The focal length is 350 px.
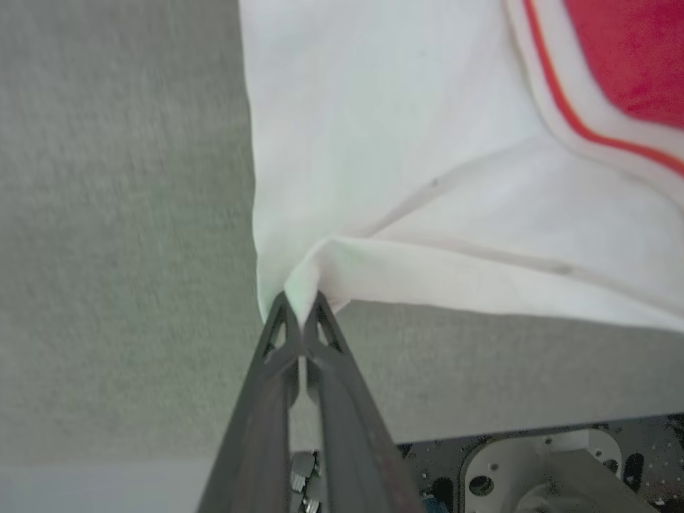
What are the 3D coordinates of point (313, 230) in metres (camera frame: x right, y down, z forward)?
(-0.009, -0.008, 0.114)

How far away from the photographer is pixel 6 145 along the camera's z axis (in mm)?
100

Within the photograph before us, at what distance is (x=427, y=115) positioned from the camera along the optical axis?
109mm

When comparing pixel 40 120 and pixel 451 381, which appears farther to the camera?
pixel 451 381

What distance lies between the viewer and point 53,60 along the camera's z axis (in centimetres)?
9.5

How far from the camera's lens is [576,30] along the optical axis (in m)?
0.10

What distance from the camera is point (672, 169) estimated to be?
0.12 metres

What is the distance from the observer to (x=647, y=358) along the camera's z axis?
0.14m

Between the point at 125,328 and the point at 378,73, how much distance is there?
0.404ft

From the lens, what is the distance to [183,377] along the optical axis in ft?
0.43

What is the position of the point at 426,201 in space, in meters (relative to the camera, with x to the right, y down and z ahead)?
(0.026, -0.017, 0.114)

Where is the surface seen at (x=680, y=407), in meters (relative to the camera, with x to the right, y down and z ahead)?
(0.148, 0.066, 0.156)

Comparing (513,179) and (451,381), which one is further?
(451,381)

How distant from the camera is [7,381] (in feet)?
0.41

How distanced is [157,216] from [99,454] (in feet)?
0.39

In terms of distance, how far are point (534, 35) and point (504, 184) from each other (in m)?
0.04

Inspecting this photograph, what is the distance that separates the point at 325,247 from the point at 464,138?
0.175ft

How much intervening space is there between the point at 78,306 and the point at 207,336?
49mm

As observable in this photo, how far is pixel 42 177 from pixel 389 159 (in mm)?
112

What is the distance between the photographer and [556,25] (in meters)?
0.10

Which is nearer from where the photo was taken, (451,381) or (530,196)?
(530,196)
